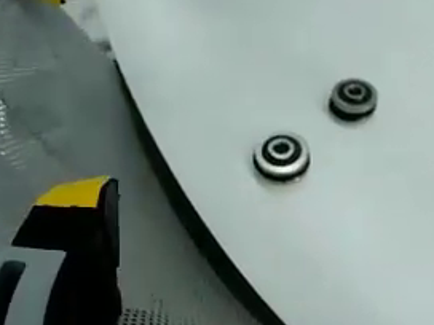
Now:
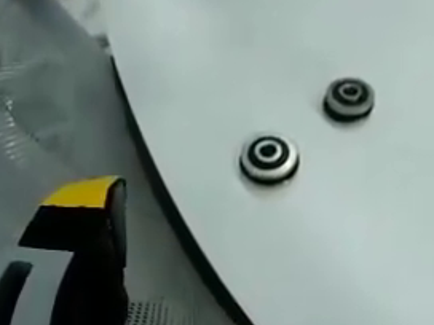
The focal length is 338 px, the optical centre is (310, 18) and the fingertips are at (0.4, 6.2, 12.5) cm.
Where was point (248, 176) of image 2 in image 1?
[261, 173]
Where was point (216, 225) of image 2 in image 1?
[233, 222]
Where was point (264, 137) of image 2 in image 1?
[277, 136]
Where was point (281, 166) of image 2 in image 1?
[294, 163]
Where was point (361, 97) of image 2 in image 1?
[365, 97]
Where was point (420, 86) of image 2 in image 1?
[419, 87]
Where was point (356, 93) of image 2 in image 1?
[360, 93]
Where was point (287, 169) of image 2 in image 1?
[299, 166]
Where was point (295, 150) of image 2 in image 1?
[306, 148]
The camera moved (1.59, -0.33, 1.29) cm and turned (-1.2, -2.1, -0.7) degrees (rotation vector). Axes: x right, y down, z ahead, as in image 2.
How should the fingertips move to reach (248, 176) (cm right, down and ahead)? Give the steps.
Match in image 1: (261, 173)
Lens distortion: too large to triangulate
Depth by eye ≈ 22.2 cm
Right of the camera ≈ -4.5 cm
Down from the camera ≈ 11.4 cm
Offset = (right, down, depth) - fingertips = (-4.5, 11.4, 22.2) - (0.4, 6.2, 12.5) = (-4.9, 5.2, 9.7) cm
Between the fingers? no
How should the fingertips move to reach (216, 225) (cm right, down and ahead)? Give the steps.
Match in image 1: (233, 222)
Lens distortion: too large to triangulate
Depth by eye ≈ 19.5 cm
Right of the camera ≈ -6.5 cm
Down from the camera ≈ 14.3 cm
Offset = (right, down, depth) - fingertips = (-6.5, 14.3, 19.5) - (0.4, 6.2, 12.5) = (-6.9, 8.1, 7.0) cm
Between the fingers? no
